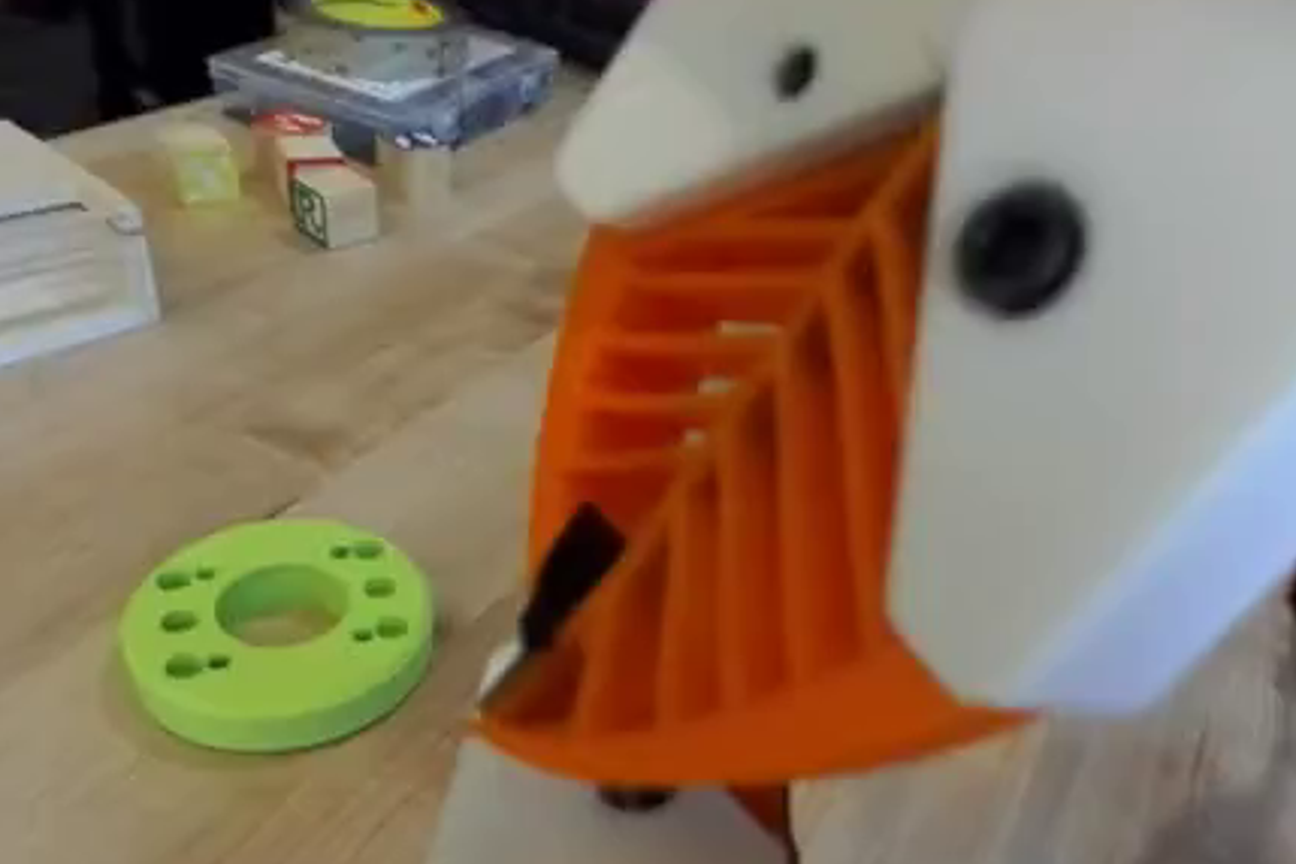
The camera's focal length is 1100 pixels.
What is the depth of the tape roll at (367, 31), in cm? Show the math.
Physical span ≈ 10.9 cm
Edge pixels: (279, 31), (466, 31)
Span in pixels = 466 − 279 = 187 px
Distance = focal length × physical span ÷ span in pixels = 1100 × 10.9 ÷ 187 = 64.1 cm
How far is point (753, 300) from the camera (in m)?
0.131
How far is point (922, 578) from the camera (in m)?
0.097
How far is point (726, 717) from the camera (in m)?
0.113
